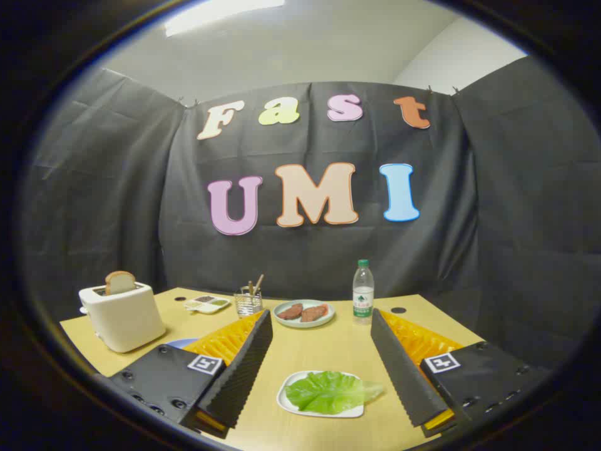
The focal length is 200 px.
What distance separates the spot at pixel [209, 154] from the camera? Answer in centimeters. About 111.3 centimeters.
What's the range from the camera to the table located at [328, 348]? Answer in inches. About 17.6 inches.
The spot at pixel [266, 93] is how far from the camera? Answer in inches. About 43.7 inches.
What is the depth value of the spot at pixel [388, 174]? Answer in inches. About 36.6 inches.
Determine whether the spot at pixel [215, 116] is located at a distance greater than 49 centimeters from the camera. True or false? True.
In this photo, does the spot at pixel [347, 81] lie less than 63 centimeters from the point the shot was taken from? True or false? False.
